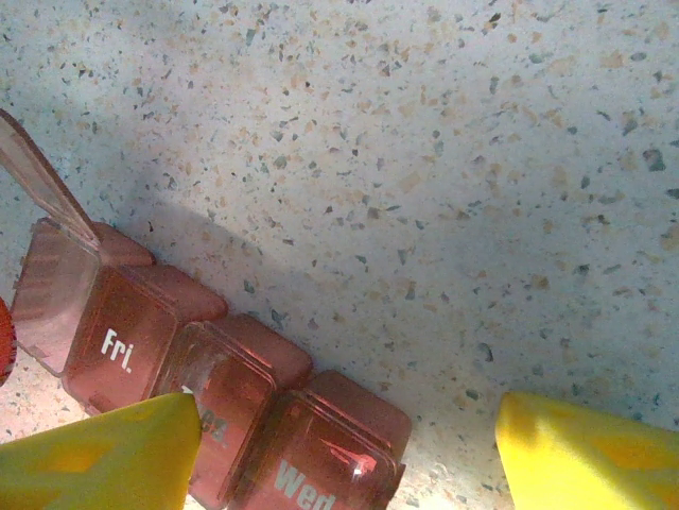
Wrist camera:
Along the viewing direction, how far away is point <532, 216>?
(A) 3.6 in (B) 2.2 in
A
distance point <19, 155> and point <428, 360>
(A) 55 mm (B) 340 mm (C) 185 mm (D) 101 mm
D
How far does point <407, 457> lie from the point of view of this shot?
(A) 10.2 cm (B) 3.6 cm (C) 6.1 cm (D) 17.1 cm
A
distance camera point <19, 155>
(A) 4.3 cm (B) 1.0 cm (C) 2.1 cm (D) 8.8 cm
D
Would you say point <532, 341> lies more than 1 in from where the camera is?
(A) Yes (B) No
A
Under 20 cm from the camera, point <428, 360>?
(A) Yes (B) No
A
